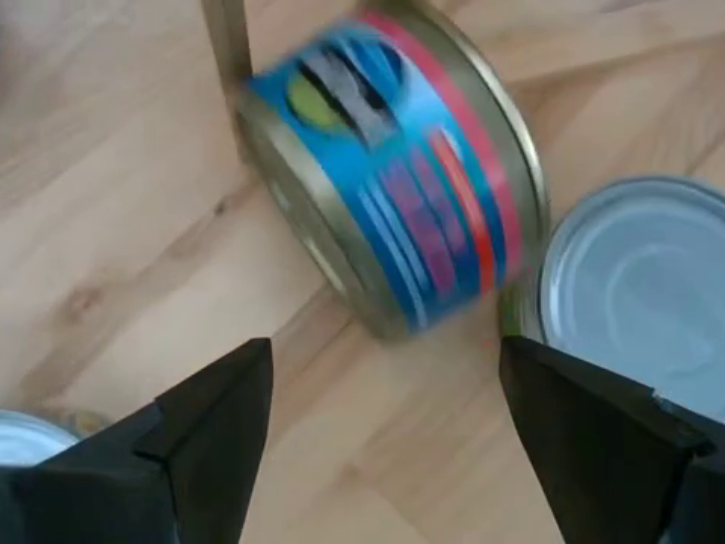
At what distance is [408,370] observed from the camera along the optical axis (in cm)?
16.9

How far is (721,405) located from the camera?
148 mm

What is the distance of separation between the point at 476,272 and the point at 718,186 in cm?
14.6

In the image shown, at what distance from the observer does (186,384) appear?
7.8cm

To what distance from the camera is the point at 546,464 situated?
0.088 m

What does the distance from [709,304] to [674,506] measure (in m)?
0.120

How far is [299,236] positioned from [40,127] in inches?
4.06

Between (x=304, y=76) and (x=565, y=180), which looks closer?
(x=304, y=76)

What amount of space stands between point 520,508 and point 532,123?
5.62 inches

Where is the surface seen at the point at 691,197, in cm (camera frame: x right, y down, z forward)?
(10.4, -2.4, 16.0)

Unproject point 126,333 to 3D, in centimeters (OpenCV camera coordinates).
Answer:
(-8.0, 2.1, 16.0)

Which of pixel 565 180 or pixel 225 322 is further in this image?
pixel 565 180

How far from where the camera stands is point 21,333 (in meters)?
0.156

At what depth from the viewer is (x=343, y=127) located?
10.8cm

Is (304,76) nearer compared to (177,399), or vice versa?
(177,399)

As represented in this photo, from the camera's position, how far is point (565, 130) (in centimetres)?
19.9

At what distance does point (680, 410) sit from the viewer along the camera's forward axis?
7.2 centimetres

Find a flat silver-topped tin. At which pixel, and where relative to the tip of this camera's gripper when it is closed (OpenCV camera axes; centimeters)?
(659, 309), offset (8.6, -0.9, 4.3)
